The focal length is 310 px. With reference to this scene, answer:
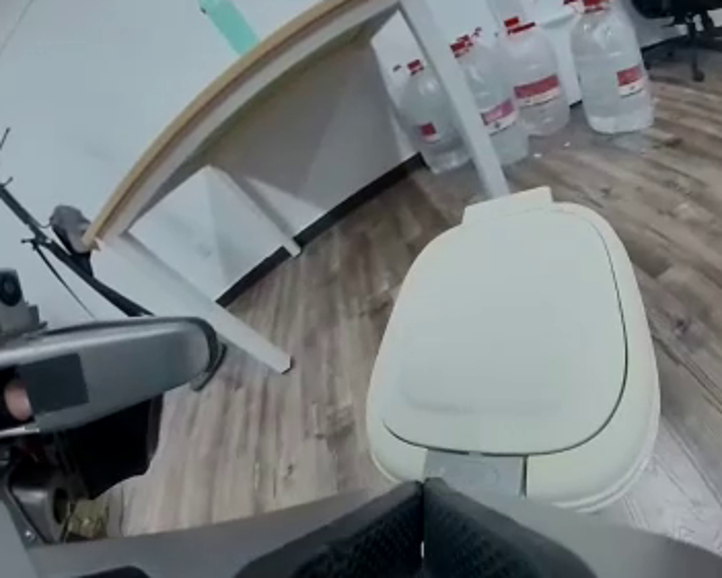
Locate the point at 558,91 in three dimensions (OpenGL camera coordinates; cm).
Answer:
(87.8, 96.5, -119.6)

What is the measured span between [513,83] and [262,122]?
129.5 centimetres

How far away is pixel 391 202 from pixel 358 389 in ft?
3.805

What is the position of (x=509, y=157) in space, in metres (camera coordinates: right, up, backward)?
(0.652, 0.619, -1.298)

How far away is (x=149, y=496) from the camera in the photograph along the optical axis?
4.294ft

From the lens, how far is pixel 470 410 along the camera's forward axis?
19.7cm

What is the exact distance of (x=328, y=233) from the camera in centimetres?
199.6

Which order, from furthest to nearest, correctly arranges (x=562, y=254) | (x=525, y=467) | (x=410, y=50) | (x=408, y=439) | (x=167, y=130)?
(x=410, y=50) → (x=167, y=130) → (x=562, y=254) → (x=408, y=439) → (x=525, y=467)

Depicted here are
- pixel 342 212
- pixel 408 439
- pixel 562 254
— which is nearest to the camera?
pixel 408 439

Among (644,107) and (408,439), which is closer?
(408,439)

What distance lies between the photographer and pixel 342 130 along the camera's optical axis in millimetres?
1747

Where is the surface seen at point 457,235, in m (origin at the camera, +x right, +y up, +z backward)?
(0.113, 0.065, -0.362)

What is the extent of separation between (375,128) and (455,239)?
1.647 metres

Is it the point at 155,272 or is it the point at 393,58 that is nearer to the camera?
the point at 155,272

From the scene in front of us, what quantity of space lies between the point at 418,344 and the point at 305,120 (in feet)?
5.816

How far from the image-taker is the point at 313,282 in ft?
5.360

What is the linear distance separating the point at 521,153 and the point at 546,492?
4.955ft

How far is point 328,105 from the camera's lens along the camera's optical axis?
5.458ft

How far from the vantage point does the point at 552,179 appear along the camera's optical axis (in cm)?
105.5

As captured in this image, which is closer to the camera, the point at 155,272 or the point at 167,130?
the point at 167,130

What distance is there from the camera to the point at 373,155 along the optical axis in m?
1.844

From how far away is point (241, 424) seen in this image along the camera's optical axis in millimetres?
1195

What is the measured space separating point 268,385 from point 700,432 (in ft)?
4.462
